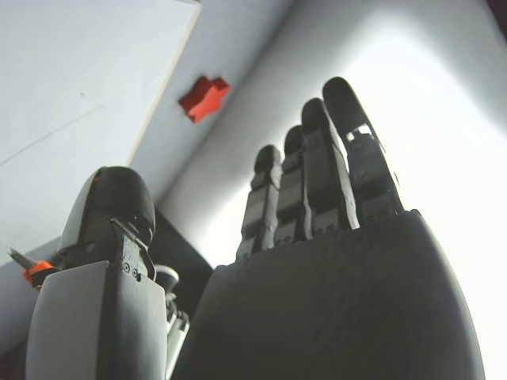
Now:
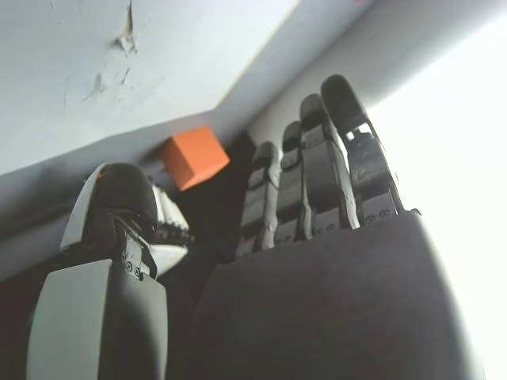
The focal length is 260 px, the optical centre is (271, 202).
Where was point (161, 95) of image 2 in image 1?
[39, 228]
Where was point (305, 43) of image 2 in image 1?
[173, 151]
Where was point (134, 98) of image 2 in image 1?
[12, 239]
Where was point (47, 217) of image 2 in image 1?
out of view
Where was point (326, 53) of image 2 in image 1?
[201, 148]
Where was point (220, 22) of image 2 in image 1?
[70, 177]
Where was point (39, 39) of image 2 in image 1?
out of view
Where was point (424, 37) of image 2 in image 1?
[262, 134]
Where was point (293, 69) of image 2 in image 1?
[175, 165]
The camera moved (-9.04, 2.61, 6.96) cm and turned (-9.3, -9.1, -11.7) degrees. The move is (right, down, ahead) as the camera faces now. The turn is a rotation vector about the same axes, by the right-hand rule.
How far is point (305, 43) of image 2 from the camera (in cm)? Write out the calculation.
Same point in image 1: (173, 151)
Lens distortion: small
With the camera's turn undone = (173, 151) rotated by (9.3, 9.1, 11.7) degrees = (230, 94)
Disparity in x = 230 - 305 = -75 px
Pixels from centre = 230 - 271 = -41 px
Depth = (focal length * move right - pixels from centre * move ahead) / disparity = (260 * (-9.04) - (-41) * 6.96) / (-75) = (-2350.4 - (-285.36)) / (-75) = -2065.04 / (-75) = 27.5 cm
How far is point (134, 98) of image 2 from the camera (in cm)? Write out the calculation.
Same point in image 1: (12, 239)
Lens distortion: too large to triangulate
Depth: about 19.0 cm
